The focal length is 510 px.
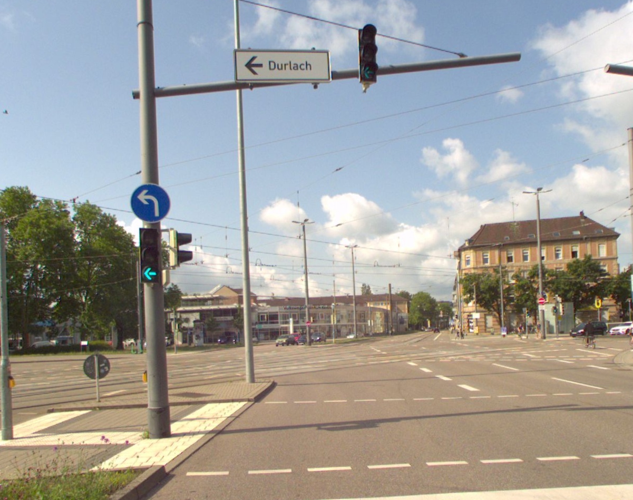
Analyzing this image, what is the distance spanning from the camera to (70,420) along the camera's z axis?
9734 mm

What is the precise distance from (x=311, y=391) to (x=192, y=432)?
6.01 m

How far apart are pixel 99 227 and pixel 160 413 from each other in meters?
64.3

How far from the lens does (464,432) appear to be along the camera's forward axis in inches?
294

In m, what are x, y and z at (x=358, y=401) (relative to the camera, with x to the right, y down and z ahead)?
(0.96, 3.39, 11.26)

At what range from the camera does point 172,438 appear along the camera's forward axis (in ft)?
24.3

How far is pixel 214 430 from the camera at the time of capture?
25.6ft

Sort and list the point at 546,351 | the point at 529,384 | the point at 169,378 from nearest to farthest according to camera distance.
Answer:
the point at 529,384, the point at 169,378, the point at 546,351

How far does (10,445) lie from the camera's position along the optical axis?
291 inches

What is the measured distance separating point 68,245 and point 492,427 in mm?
58873

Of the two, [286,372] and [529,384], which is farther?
[286,372]

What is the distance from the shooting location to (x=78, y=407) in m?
11.2

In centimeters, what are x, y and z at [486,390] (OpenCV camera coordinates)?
(448, 365, 1315)

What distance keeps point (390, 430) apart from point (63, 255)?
189 ft

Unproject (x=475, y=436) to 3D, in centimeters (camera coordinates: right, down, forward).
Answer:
(233, 269, 722)

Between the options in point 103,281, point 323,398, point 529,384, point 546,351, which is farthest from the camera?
point 103,281

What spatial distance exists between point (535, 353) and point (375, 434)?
2337cm

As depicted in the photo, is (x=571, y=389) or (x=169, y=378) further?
(x=169, y=378)

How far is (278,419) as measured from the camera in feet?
29.2

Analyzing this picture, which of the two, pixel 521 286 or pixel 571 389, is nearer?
pixel 571 389

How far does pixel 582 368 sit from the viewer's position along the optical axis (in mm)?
19016

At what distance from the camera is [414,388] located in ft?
45.3

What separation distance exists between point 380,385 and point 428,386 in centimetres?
141
